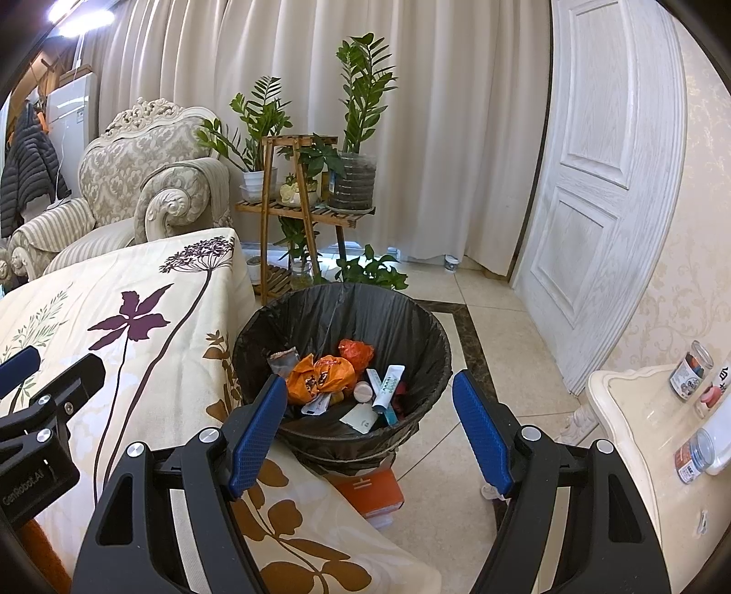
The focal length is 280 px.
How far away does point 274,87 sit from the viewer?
953mm

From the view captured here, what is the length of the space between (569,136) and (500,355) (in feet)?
3.830

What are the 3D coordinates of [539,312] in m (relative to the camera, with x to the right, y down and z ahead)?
(0.920, 0.031, 1.314)

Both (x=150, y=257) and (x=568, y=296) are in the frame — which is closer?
(x=150, y=257)

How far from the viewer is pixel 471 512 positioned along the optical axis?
1.931 feet

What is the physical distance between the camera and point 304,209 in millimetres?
939

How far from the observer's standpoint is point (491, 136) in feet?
4.141

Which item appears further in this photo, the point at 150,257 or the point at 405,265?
the point at 405,265

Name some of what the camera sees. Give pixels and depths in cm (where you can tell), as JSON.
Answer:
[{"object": "white panelled door", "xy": [603, 174]}, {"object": "wooden stand", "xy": [297, 206], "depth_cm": 97.6}, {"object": "lined trash bin", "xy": [411, 320], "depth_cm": 40.4}]

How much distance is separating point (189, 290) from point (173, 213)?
78.2cm

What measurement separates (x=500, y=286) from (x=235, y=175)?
1.742 m

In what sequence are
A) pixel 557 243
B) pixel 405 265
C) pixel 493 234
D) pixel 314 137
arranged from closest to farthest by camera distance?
pixel 314 137, pixel 557 243, pixel 493 234, pixel 405 265

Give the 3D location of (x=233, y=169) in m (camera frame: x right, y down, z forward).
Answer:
(-0.797, -0.808, 1.370)

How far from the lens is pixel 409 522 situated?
57.1cm

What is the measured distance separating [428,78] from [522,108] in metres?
0.539

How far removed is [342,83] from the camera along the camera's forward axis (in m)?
1.147

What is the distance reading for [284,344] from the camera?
413 millimetres

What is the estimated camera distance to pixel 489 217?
1503 mm
